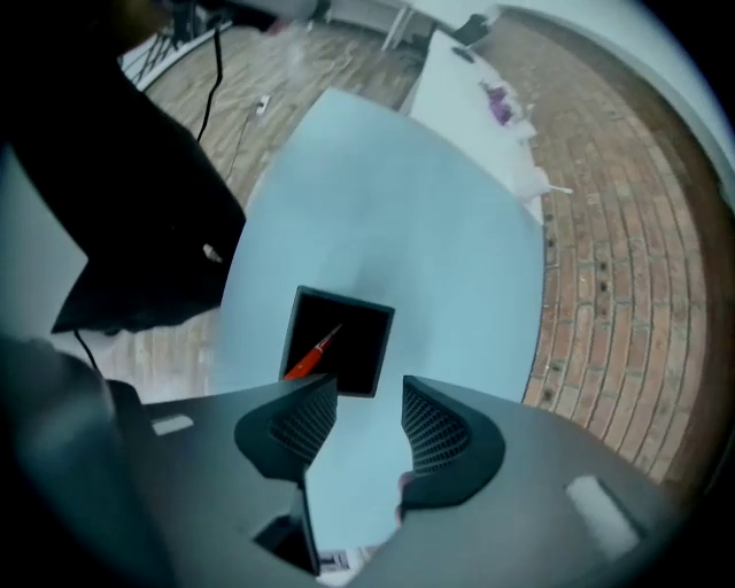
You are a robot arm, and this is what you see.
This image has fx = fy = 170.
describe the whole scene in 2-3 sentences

A gripper with dark textured fingertips reaches over a light blue tabletop where a black square tray holds a slim pointed tool with a red handle. A brick surface runs along the right side, and a wood-look floor with some cables is visible at the upper left. A large dark shape fills much of the left side, and a white surface with a few small items, including something purple, is near the top.

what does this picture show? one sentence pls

A wrist-camera view of a gripper over a pale blue table, with a black square tray holding a red-handled pointed tool.

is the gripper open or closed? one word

Open

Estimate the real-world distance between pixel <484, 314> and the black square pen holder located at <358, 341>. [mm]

Around 296 millimeters.

